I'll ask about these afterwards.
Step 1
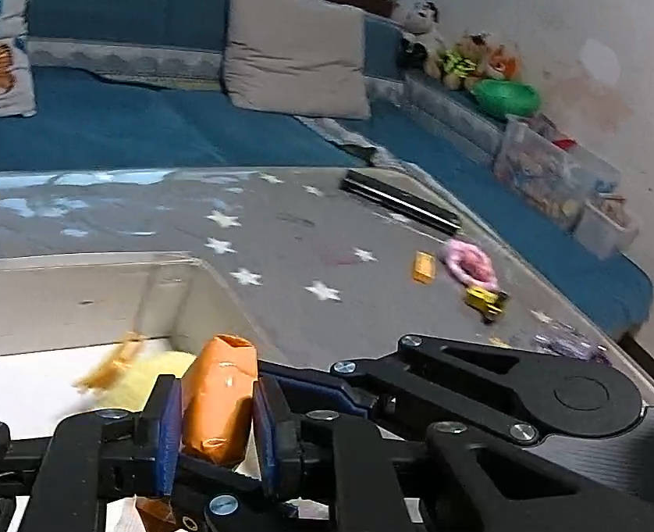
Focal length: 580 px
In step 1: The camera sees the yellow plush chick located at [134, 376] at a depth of 0.280 m.
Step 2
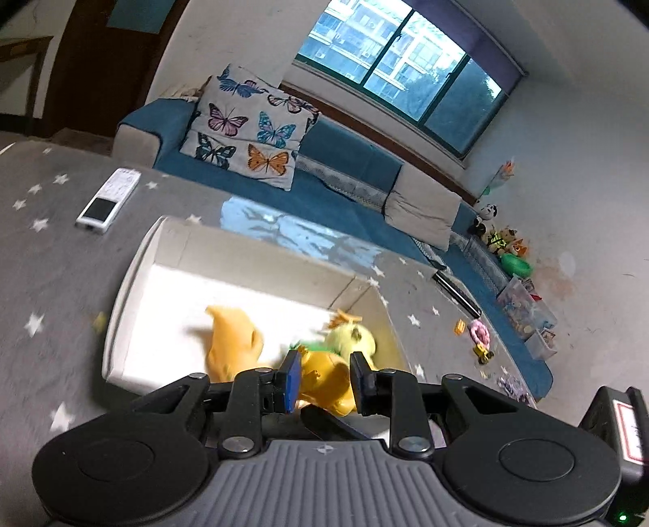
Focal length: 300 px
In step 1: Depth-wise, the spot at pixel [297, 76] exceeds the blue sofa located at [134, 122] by 0.529 m.
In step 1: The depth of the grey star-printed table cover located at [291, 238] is 0.576 m.
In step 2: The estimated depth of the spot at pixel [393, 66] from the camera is 2.096 m.
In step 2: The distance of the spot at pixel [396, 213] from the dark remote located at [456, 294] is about 1.370 m.
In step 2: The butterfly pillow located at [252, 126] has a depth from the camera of 1.334 m.
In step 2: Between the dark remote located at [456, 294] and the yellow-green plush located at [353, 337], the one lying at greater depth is the dark remote.
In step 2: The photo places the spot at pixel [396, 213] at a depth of 1.973 m.
